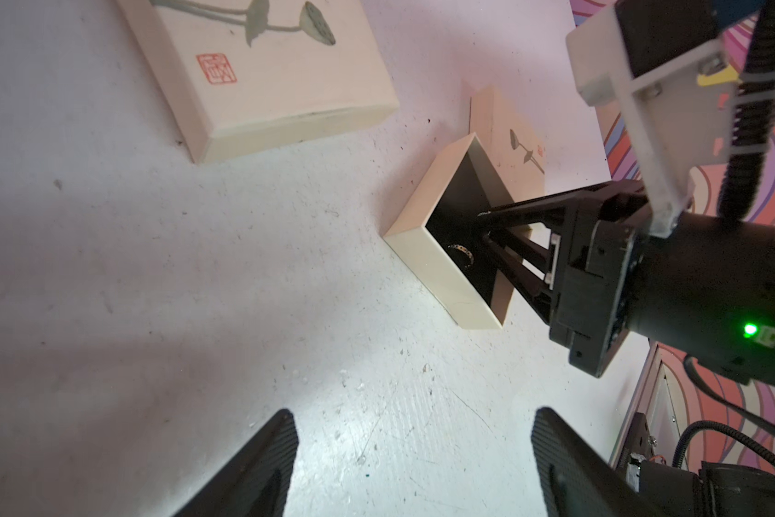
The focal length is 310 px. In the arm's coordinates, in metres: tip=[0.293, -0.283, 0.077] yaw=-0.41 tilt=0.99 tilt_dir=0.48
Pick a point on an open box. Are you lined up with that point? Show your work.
Open box: pixel (430, 263)
Going straight down, the gripper lands at: (318, 398)
Gap right in the image ≈ 0.053 m
Gap up in the image ≈ 0.063 m
Image right, in the arm's axes = (cos(yaw), sin(yaw)) = (cos(-0.41), sin(-0.41)) = (0.917, -0.399)
Image up, in the arm's axes = (-sin(yaw), cos(yaw)) = (0.399, 0.917)
Move = gap right × image right + gap up × image up = 0.053 × (0.917, -0.399) + 0.063 × (0.399, 0.917) = (0.074, 0.037) m
New position = tip + move = (0.293, -0.283) + (0.074, 0.037) = (0.367, -0.246) m
Length of the move = √(0.074² + 0.037²) = 0.083 m
Lined up (within 0.02 m)? 0.083 ≥ 0.02, so no
